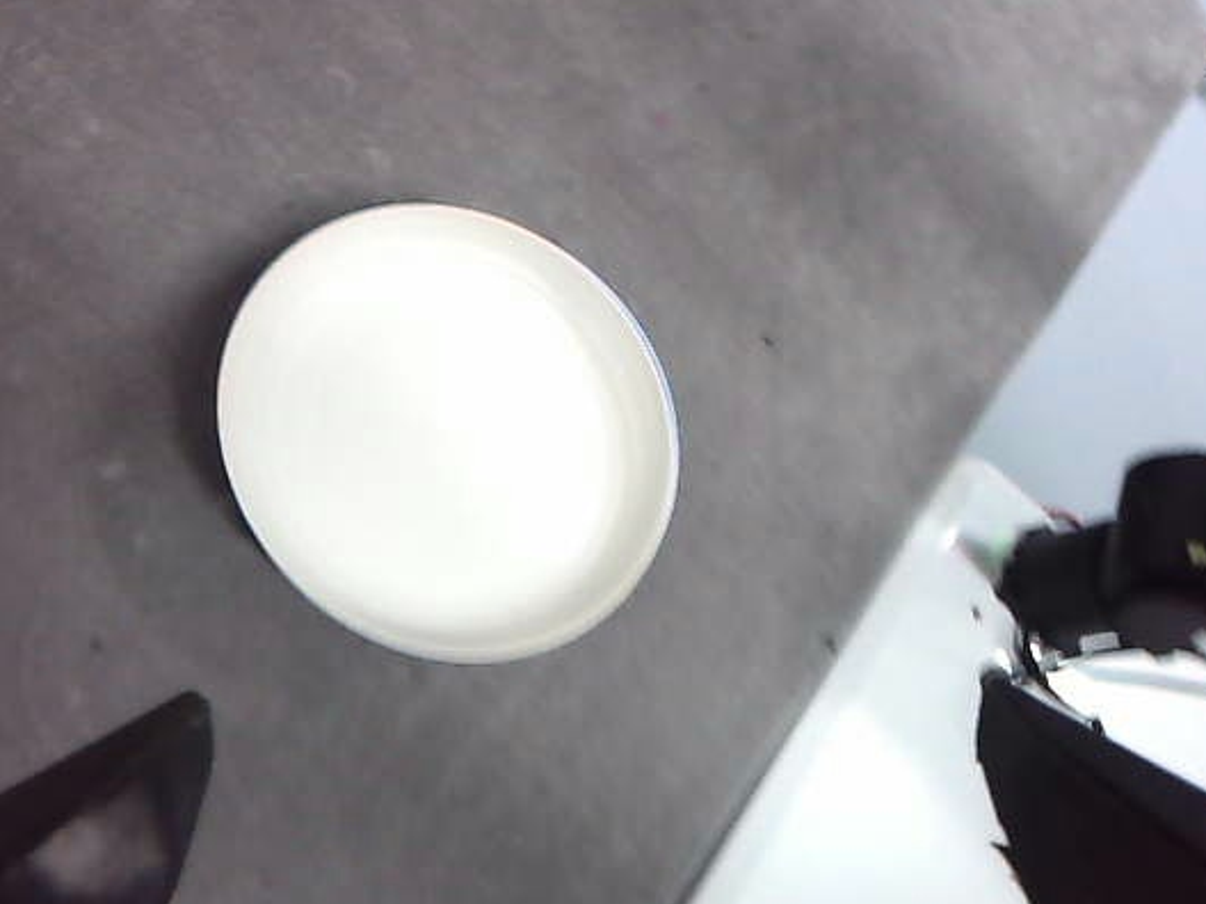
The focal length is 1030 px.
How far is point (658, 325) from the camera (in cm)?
53.4
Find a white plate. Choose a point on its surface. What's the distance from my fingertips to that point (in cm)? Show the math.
Where the fingertips would meet: pixel (608, 715), depth ≈ 12.3 cm
White plate: pixel (444, 430), depth ≈ 46.7 cm
Ahead = object depth - fingertip depth = 46.7 - 12.3 = 34.4 cm
Right of the fingertips ≈ -7.1 cm
Down from the fingertips ≈ -4.6 cm
Distance = √(ahead² + right² + down²) = √(34.4² + (-7.1)² + (-4.6)²) = 35.4 cm
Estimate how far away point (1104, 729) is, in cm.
56.0
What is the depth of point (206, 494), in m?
0.42
